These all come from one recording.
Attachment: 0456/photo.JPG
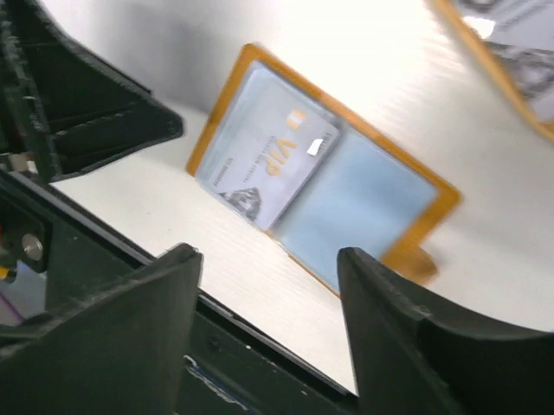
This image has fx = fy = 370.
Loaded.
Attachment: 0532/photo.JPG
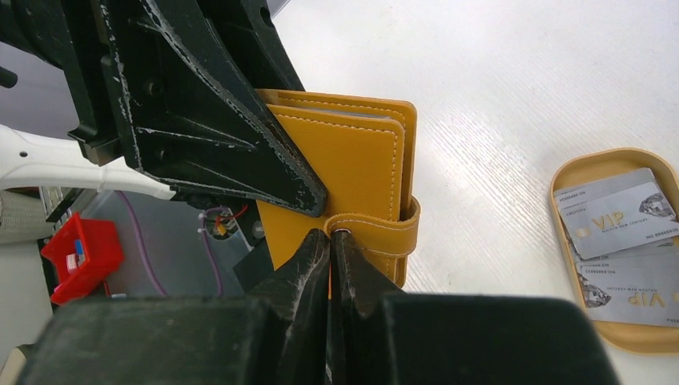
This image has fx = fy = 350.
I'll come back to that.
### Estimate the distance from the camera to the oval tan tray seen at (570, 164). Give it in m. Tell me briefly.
That's 0.357 m.

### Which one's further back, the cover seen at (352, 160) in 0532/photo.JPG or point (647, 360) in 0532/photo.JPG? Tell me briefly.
Point (647, 360) in 0532/photo.JPG is further.

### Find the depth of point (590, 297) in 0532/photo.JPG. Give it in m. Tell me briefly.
It's roughly 0.353 m from the lens.

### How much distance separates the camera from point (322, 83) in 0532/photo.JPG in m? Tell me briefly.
That's 0.564 m.

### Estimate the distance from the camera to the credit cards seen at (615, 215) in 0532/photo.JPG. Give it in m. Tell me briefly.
Close to 0.344 m.

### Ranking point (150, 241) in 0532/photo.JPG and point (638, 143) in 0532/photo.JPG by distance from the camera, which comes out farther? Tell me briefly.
Point (150, 241) in 0532/photo.JPG, by depth.

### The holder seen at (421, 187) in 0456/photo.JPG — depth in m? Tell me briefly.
The depth is 0.218 m.

